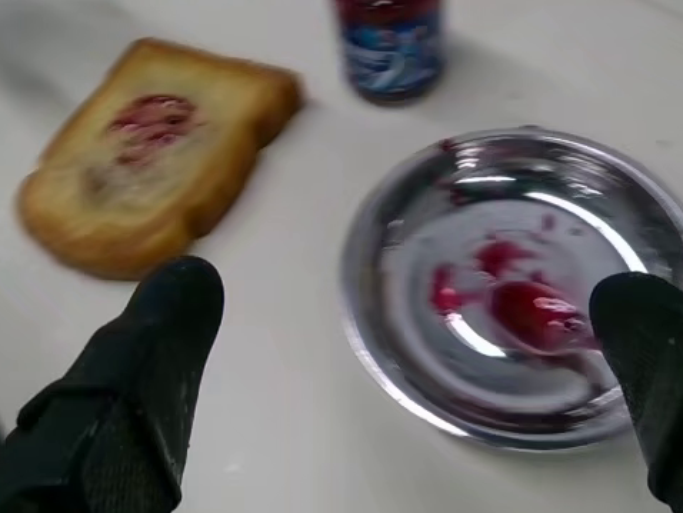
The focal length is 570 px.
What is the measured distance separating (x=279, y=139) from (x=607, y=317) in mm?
242

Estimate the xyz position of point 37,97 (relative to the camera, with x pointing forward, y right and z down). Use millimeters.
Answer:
(363, -196, -102)

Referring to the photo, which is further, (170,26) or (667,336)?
(170,26)

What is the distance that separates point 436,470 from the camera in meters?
0.216

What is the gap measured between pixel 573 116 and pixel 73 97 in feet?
0.987

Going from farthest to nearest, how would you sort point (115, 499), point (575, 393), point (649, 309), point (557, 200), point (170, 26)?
point (170, 26) > point (557, 200) > point (575, 393) > point (649, 309) > point (115, 499)

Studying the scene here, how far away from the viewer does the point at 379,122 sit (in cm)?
30.7

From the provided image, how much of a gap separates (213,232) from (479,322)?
13.9cm

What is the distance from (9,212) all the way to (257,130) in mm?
150

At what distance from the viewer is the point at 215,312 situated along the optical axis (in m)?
0.098

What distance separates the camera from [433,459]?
0.218m

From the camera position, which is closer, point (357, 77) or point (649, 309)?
point (649, 309)

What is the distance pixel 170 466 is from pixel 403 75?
0.252m

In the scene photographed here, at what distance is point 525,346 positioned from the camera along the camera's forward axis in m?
0.232

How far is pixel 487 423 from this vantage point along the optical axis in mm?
203

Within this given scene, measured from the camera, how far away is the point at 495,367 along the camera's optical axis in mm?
227

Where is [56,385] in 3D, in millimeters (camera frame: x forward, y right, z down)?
(66, -34, 15)

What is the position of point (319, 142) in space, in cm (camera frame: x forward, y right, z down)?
(30.6, -1.2, -6.2)

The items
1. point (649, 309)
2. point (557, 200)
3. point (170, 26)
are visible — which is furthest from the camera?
point (170, 26)

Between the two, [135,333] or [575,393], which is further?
[575,393]

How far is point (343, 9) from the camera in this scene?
266 millimetres

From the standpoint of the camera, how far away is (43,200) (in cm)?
29.0

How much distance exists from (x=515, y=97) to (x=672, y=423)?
0.258 m
